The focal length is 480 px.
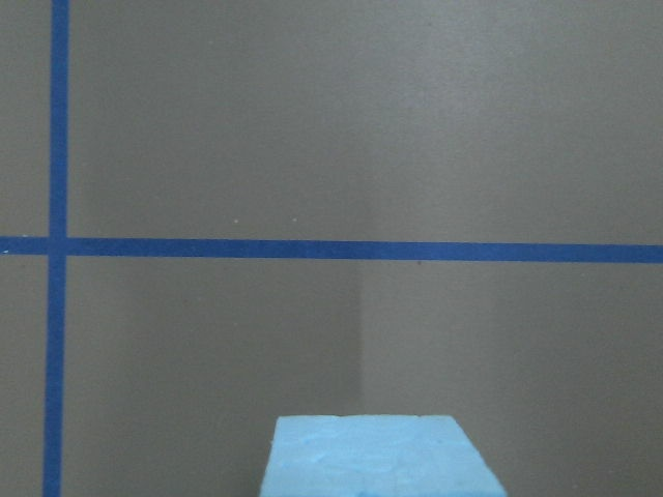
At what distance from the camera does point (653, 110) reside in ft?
0.876

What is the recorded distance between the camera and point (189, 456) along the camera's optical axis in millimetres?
259

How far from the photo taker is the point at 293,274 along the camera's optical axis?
0.264 metres

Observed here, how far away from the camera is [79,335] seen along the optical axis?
0.263 m

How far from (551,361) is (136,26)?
0.979 feet

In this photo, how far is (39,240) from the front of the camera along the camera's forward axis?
26.5cm

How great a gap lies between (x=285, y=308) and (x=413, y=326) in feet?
0.234

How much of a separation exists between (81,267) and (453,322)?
0.681ft

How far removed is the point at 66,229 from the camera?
265 mm

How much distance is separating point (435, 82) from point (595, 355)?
0.573ft

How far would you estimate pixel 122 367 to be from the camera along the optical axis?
0.262 m

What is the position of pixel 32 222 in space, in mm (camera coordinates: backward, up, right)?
(-266, 14, -167)

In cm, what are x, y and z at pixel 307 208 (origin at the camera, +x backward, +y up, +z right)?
(-26.5, 2.1, -1.4)

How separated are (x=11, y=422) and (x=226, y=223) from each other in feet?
0.527

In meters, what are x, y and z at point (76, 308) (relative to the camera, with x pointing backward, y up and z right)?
(-0.263, -0.034, -0.141)

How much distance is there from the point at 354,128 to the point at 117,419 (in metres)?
0.207

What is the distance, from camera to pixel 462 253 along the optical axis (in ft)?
0.866

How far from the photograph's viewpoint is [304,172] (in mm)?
266
